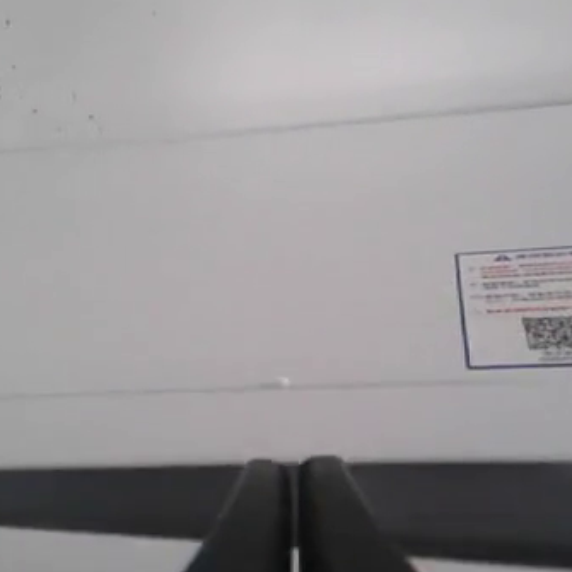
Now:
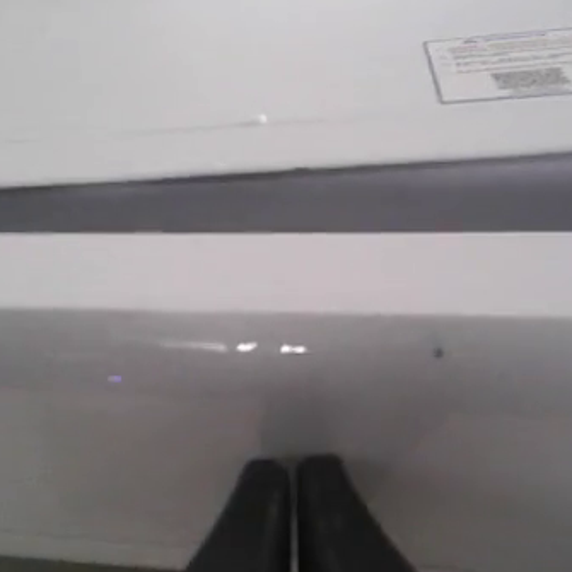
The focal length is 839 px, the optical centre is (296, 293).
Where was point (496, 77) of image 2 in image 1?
[526, 326]
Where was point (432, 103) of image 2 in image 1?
[459, 367]
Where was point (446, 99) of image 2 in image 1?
[473, 363]
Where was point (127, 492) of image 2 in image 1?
out of view
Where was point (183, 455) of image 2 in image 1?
out of view
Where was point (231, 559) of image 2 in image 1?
on the gripper
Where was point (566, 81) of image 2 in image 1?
out of view
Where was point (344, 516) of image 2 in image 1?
on the gripper
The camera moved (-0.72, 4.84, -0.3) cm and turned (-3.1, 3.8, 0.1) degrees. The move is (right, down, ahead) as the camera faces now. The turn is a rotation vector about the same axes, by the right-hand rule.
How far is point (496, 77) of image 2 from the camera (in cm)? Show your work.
Match in image 1: (526, 326)
Lens distortion: small
Without the rotation = (526, 326) rotated by (3.1, -3.8, -0.1) degrees = (467, 280)
Parallax in y = 280 − 77 = 203 px
Pixels from centre = 280 − 293 = -13 px
Depth = (focal length × move down − pixels from centre × move ahead) ÷ parallax = (839 × 4.84 − (-13) × (-0.3)) ÷ 203 = (4060.76 − 3.9) ÷ 203 = 4056.86 ÷ 203 = 20.0 cm
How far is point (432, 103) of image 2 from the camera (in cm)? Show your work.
Match in image 1: (459, 367)
Lens distortion: small
Without the rotation = (459, 367) rotated by (3.1, -3.8, -0.1) degrees = (402, 321)
Parallax in y = 321 − 103 = 218 px
Pixels from centre = 321 − 293 = 28 px
Depth = (focal length × move down − pixels from centre × move ahead) ÷ parallax = (839 × 4.84 − 28 × (-0.3)) ÷ 218 = (4060.76 − (-8.4)) ÷ 218 = 4069.16 ÷ 218 = 18.7 cm
